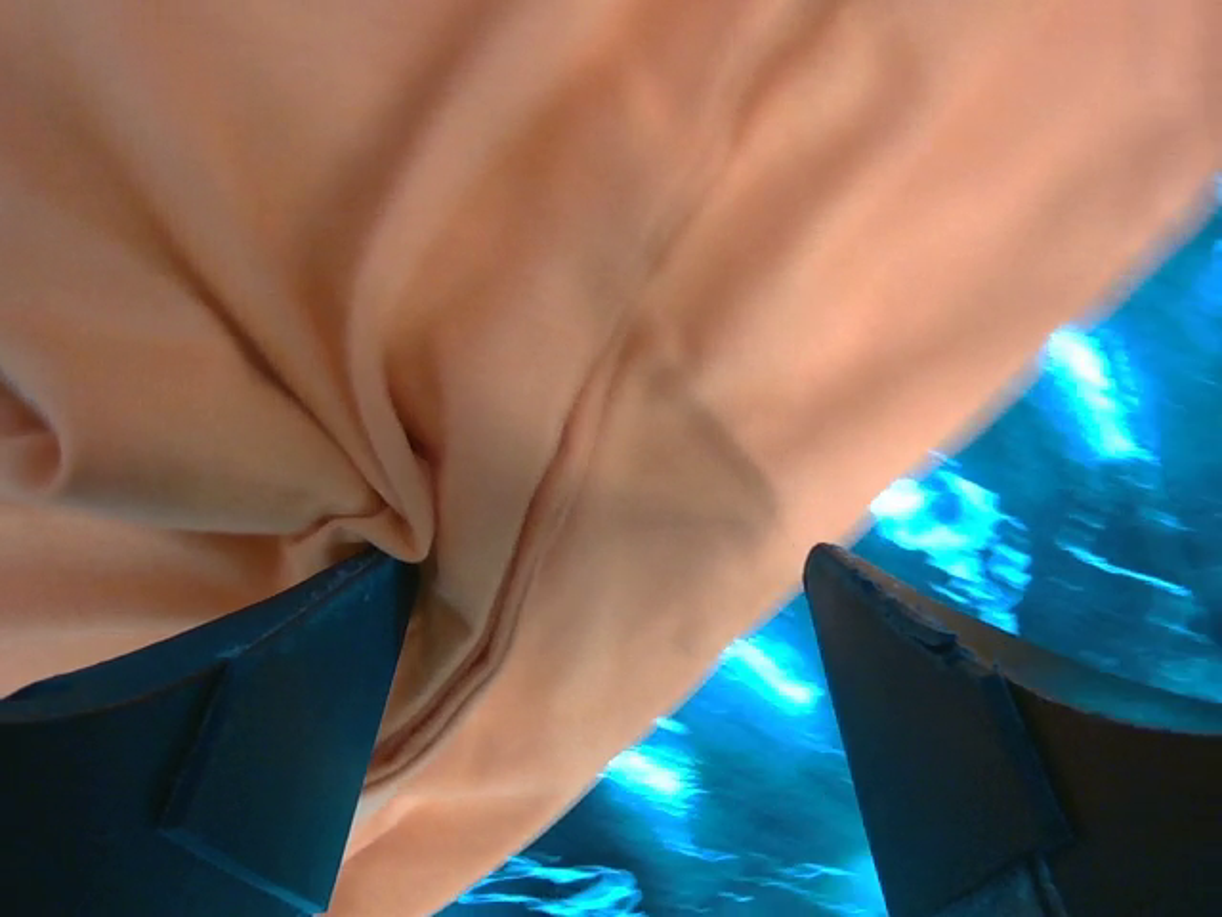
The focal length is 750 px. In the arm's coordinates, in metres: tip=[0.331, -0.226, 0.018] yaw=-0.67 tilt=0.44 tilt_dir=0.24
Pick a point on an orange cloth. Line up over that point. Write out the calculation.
Orange cloth: at (569, 304)
Where the gripper would land: (599, 550)
Gap right in the picture ~ -0.005 m
Gap up in the picture ~ 0.052 m
Picture right, in the arm's axes = (cos(yaw), sin(yaw)) = (cos(-0.67), sin(-0.67)) = (0.784, -0.621)
Picture up, in the arm's axes = (-sin(yaw), cos(yaw)) = (0.621, 0.784)
Move = gap right * picture right + gap up * picture up = -0.005 * (0.784, -0.621) + 0.052 * (0.621, 0.784) = (0.028, 0.044) m
Goal = tip + move = (0.331, -0.226) + (0.028, 0.044) = (0.359, -0.182) m
Distance to move = sqrt(0.028**2 + 0.044**2) = 0.052 m
Already lined up (within 0.02 m)? 0.052 >= 0.02, so no
